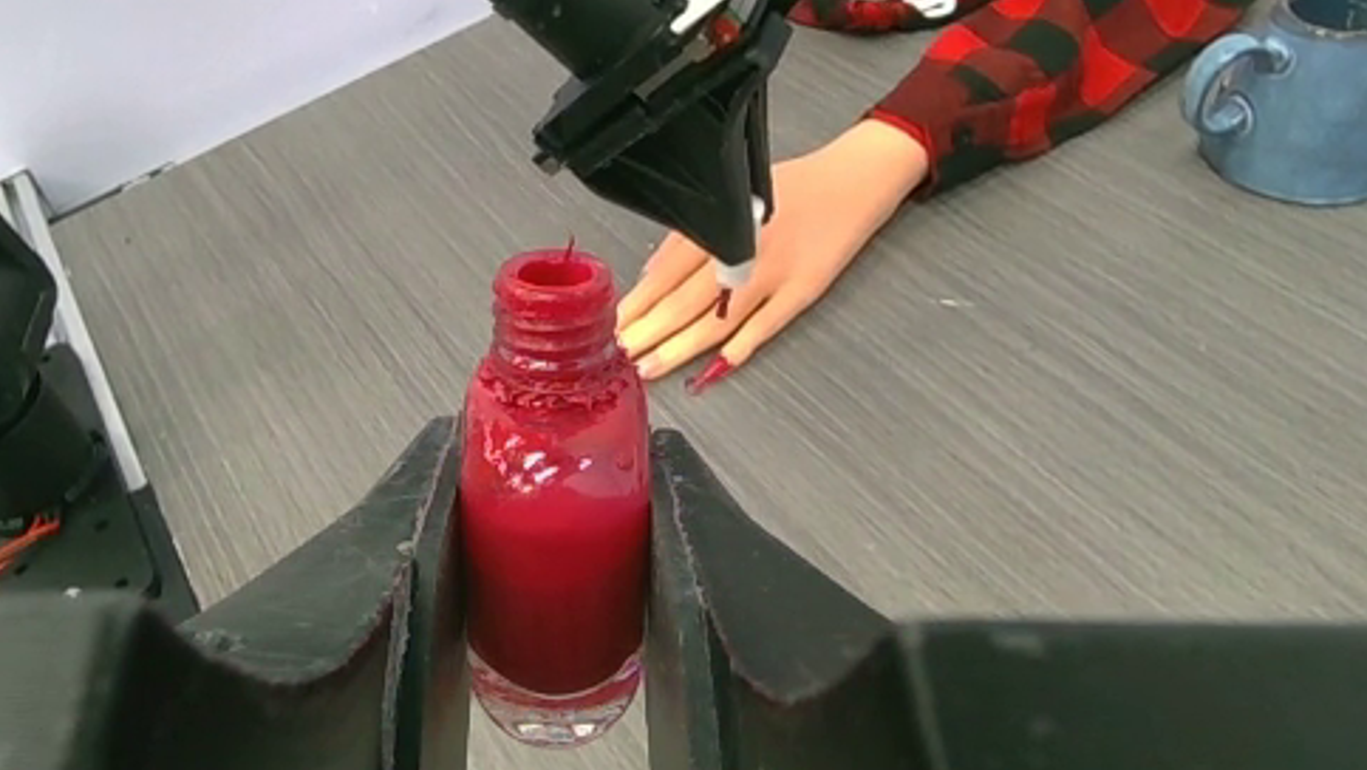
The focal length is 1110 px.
Jaw opening for the red polish bottle?
=> 0.019 metres
Work out how far the red polish bottle is from the camera's viewpoint.
=> 0.108 metres
